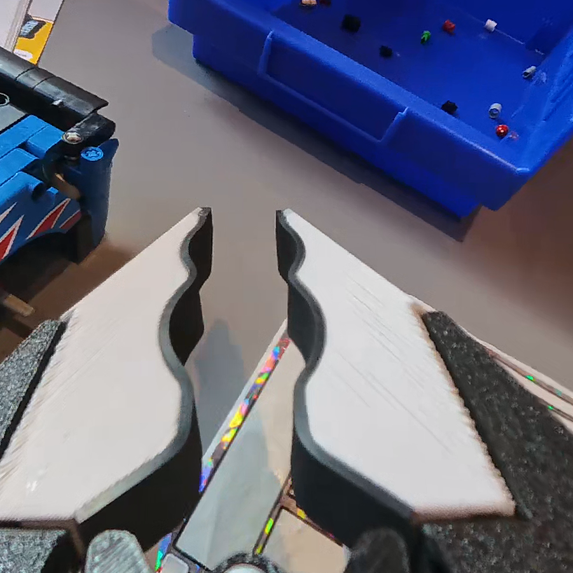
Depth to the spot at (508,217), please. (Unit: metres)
0.302 m from the camera.
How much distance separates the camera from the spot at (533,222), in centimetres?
Somewhere near 30.7 cm.
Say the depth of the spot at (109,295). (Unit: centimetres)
The spot at (109,295) sits about 9.8 cm away.
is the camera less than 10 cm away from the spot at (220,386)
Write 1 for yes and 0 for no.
0
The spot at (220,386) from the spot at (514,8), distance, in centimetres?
Straight line: 42.6 cm.
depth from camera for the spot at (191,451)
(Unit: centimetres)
It's about 7.3 cm away.
